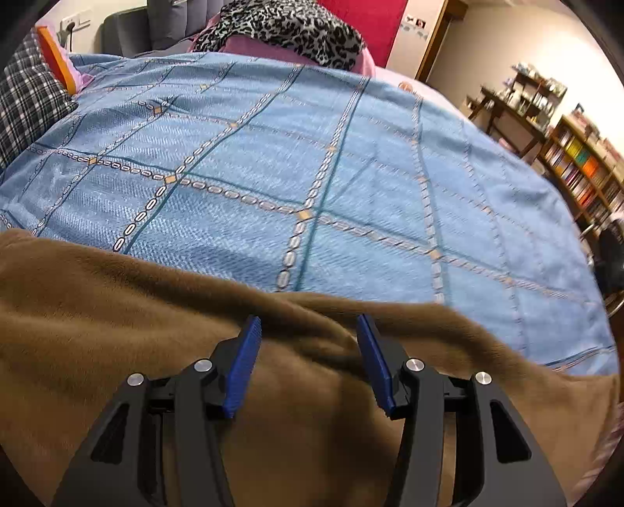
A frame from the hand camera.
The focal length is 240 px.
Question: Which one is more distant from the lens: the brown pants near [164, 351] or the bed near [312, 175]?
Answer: The bed

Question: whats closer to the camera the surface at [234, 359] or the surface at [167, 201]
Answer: The surface at [234, 359]

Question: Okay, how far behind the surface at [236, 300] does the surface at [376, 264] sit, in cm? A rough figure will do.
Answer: 7 centimetres

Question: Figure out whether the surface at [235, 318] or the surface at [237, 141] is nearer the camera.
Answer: The surface at [235, 318]

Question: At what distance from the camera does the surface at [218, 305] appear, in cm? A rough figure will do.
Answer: 12 centimetres

